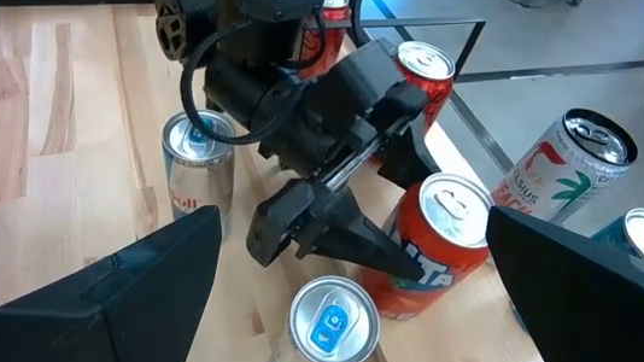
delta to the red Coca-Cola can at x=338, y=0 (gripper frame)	Right by 0.4 cm; up by 6.9 cm; forward by 42.0 cm.
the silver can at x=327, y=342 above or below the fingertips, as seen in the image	Below.
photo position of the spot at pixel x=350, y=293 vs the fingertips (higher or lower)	Lower.
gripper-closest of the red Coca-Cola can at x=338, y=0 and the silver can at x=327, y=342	The silver can.
